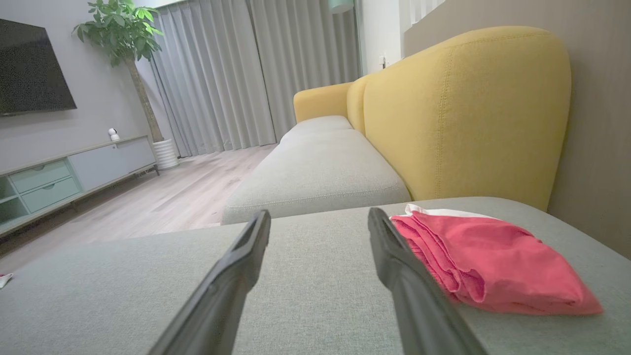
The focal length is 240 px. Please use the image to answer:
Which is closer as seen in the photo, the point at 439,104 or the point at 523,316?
the point at 523,316

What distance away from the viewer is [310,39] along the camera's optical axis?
3.346 metres

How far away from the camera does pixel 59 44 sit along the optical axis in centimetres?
221.8

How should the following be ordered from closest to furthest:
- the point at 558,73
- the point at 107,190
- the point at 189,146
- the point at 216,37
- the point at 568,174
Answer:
the point at 558,73, the point at 568,174, the point at 107,190, the point at 216,37, the point at 189,146

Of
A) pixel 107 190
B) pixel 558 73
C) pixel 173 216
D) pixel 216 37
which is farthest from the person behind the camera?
pixel 216 37

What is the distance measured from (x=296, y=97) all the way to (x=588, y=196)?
9.122 feet

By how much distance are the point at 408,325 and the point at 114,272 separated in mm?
485

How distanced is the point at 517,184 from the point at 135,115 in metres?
3.978

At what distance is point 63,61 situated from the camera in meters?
2.250

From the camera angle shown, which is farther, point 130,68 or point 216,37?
point 216,37

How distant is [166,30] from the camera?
3.343m

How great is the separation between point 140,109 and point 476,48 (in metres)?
3.946

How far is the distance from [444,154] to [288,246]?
1.395 ft

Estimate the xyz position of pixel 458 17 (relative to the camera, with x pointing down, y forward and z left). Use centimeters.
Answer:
(-70.2, 91.4, -55.7)

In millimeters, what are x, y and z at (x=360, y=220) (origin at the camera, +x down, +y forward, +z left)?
(41, 434, -79)

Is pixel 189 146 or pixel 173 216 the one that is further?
pixel 189 146

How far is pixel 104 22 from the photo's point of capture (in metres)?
2.520

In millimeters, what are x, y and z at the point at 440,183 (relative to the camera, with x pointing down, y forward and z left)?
(-33, 589, -304)

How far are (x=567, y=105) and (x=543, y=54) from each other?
12.4 centimetres

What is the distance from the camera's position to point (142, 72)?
3349 millimetres

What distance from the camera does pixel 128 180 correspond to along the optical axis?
2.973 meters

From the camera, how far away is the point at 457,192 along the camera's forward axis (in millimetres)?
578

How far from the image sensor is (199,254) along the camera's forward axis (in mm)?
396
